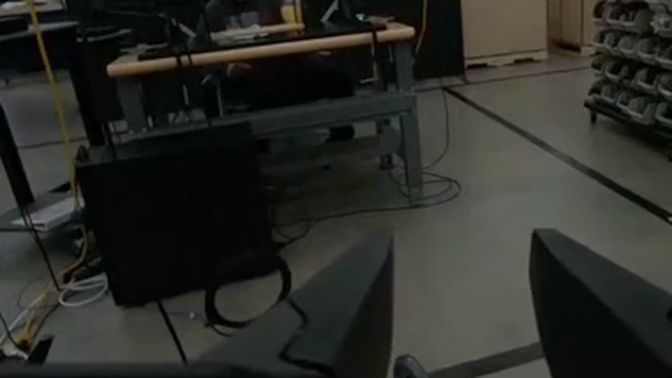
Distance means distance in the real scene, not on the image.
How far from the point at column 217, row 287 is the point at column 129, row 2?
about 137.2 centimeters
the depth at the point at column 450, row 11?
about 520.6 centimeters
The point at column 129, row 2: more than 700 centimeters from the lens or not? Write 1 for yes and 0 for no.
0
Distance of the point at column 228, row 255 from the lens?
about 246.6 centimeters
